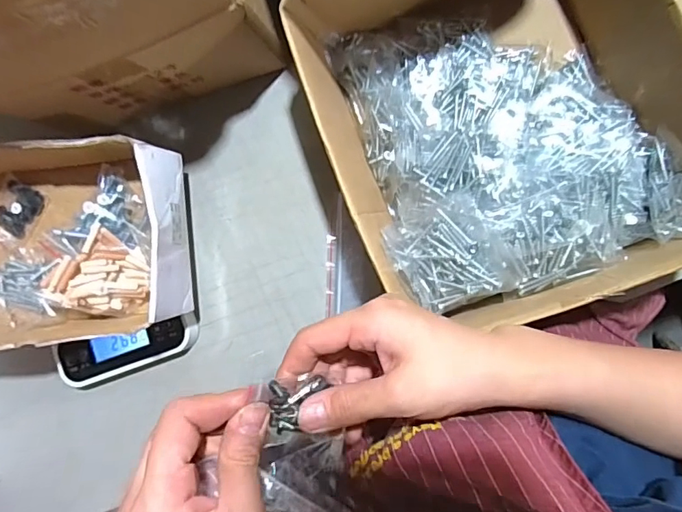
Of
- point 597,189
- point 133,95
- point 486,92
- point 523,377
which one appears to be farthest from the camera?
point 133,95

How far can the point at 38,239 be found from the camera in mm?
511

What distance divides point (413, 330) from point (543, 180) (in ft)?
0.635

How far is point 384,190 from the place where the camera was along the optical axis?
17.62 inches

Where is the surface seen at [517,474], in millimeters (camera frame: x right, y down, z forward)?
(88, 107, 234)

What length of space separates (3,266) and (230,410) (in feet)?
1.177

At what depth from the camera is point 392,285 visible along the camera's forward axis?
14.34 inches

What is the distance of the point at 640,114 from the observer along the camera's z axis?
1.263 ft

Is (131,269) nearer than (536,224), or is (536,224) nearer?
(536,224)

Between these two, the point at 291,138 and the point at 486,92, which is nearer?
the point at 486,92

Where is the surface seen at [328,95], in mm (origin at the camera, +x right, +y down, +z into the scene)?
(-9, -137, 397)

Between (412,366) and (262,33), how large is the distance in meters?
0.317

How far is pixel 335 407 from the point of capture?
279 millimetres

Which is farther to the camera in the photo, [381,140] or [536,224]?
[381,140]

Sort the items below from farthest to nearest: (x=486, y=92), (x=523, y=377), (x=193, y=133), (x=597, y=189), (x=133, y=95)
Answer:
(x=193, y=133) → (x=133, y=95) → (x=486, y=92) → (x=597, y=189) → (x=523, y=377)

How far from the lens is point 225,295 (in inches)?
20.33

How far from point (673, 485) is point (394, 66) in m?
0.377

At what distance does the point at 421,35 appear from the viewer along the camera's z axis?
436 millimetres

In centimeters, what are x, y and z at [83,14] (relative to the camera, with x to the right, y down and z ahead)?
(-17.3, -16.5, 33.1)

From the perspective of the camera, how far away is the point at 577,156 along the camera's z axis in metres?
0.372

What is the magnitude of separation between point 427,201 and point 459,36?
170 mm

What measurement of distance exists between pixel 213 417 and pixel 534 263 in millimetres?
256

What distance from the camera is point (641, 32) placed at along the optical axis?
0.348m
